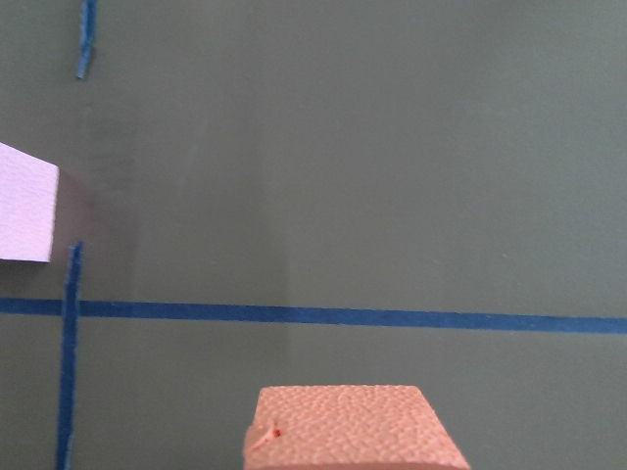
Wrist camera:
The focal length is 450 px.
Along the viewing direction, how far away is the orange block at pixel x=353, y=429?
Options: 6 cm | 11 cm | 20 cm | 3 cm
11 cm
how far away is the pink block at pixel x=24, y=205 from the orange block at pixel x=353, y=429
Options: 23 cm | 16 cm
23 cm
From where this photo was taken, how far away is the spot at pixel x=483, y=235?
Options: 50 cm | 28 cm | 15 cm
28 cm
How far off is the spot at pixel x=493, y=356 from the spot at pixel x=483, y=235?
Options: 5 cm | 7 cm | 11 cm | 18 cm
7 cm
For the log: distance between the spot at pixel x=265, y=379 and the spot at pixel x=371, y=334?
Options: 12 cm | 7 cm
7 cm
If I'm looking through this camera, how far away is the spot at pixel x=371, y=334?
Options: 6 cm | 27 cm | 13 cm
27 cm
Depth estimate for the pink block at pixel x=24, y=205, please.
Options: 76 cm | 26 cm | 132 cm | 44 cm
26 cm
